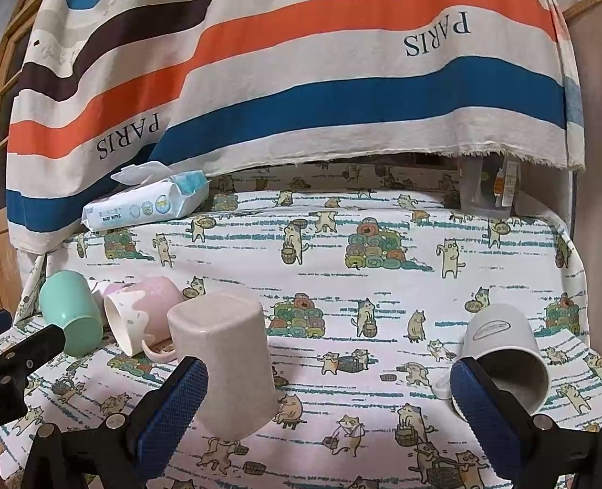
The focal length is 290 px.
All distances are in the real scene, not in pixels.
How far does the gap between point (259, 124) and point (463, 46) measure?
11.71 inches

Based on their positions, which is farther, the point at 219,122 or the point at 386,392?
the point at 219,122

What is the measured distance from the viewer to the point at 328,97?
0.361m

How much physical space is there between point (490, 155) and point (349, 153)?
18.5cm

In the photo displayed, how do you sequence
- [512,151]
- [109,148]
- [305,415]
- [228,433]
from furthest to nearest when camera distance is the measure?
[109,148] → [512,151] → [305,415] → [228,433]

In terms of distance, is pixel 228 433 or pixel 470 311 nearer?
pixel 228 433

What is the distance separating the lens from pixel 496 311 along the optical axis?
0.760 feet

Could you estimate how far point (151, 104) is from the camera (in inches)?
16.14

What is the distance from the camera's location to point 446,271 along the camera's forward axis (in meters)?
0.338

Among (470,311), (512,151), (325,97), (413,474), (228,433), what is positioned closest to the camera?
(413,474)

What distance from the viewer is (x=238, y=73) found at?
0.378 meters

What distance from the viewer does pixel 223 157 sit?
453mm

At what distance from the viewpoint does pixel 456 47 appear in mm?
247

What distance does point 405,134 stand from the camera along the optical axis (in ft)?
1.191

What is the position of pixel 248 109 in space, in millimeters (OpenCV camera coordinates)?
(-82, -204, 404)

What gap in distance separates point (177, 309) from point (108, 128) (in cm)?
36.0

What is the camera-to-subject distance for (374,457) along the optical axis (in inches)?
6.52

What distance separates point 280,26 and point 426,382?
49.4 centimetres

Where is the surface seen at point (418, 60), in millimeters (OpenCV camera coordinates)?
(151, -259, 323)

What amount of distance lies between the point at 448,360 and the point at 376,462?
0.168 meters

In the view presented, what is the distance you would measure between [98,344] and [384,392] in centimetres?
37.1

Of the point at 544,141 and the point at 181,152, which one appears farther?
the point at 181,152

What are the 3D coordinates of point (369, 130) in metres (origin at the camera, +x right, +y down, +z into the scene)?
(0.089, -0.155, 0.367)
